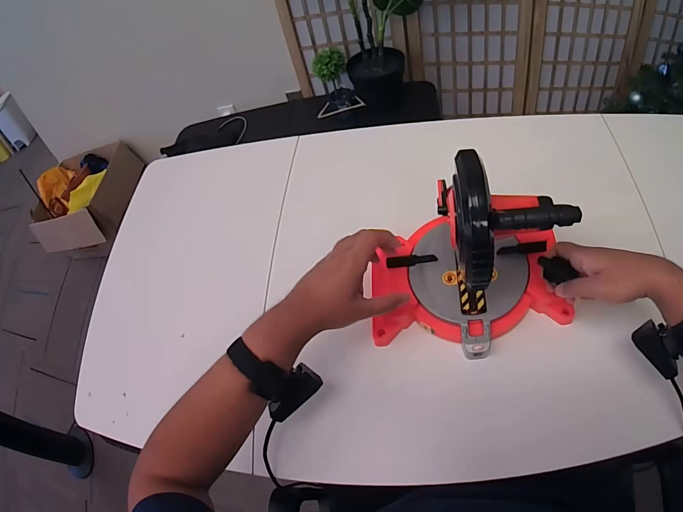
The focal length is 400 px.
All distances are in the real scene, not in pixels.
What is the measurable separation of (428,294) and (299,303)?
167 millimetres

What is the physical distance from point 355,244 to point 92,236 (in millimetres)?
1674

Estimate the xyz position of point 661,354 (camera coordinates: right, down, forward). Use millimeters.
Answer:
(331, 119, 309)

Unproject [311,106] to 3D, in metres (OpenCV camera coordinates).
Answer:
(-0.121, -0.516, 1.320)

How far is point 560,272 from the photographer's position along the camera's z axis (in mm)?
379

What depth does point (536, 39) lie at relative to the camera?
3.357ft

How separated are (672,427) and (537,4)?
1177mm

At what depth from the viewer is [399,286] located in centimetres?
49.0

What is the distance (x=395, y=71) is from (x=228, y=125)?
0.654m

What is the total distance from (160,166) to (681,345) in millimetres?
970

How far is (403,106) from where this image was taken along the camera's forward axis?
3.900ft

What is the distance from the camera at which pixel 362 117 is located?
1.154 m

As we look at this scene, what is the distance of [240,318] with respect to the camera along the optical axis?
22.30 inches

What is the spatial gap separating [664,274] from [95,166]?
2214 millimetres

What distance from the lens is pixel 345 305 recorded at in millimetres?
405

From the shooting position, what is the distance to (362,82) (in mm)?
1157

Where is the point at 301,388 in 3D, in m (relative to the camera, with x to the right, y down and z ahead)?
(-0.048, 0.142, 0.410)

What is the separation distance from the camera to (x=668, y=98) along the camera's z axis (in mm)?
787
